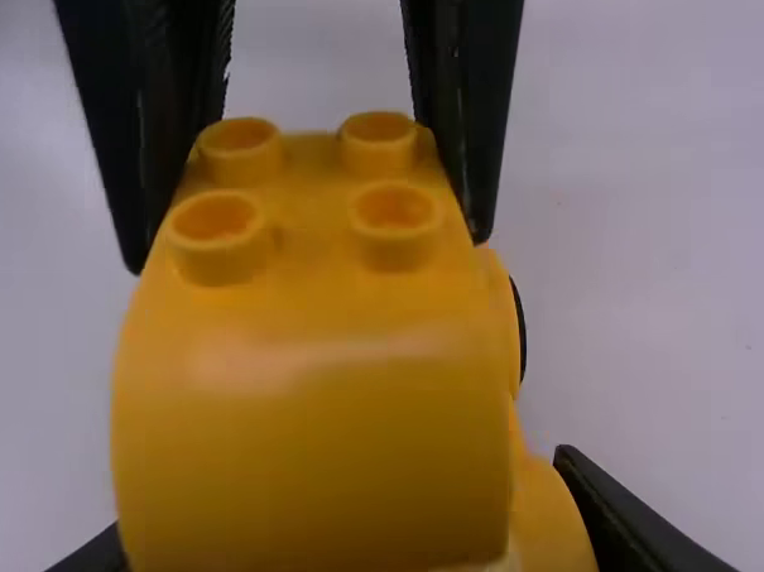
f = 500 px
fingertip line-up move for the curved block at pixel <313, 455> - 0.7 cm left, 4.2 cm up.
